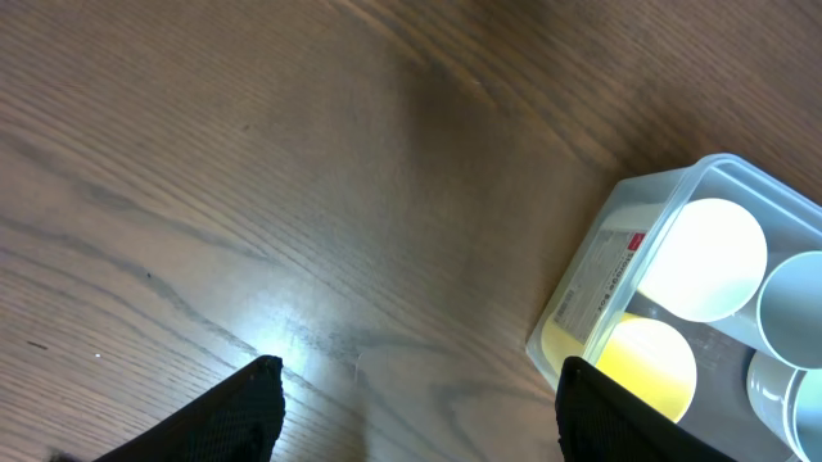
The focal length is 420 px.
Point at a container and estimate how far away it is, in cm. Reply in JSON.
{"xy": [595, 294], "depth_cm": 26.8}
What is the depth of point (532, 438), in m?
0.34
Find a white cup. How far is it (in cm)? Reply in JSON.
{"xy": [775, 325], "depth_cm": 26.6}
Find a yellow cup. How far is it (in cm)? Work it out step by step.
Pixel: (646, 361)
Opposite edges: (613, 334), (695, 389)
Apparent size = sqrt((695 - 613)^2 + (389 - 334)^2) = 99 px
Actual size ≈ 6.2 cm
Distance = focal length * actual size / apparent size = 420 * 6.2 / 99 = 26.3 cm
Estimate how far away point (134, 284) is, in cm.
29.7
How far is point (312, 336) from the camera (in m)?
0.32
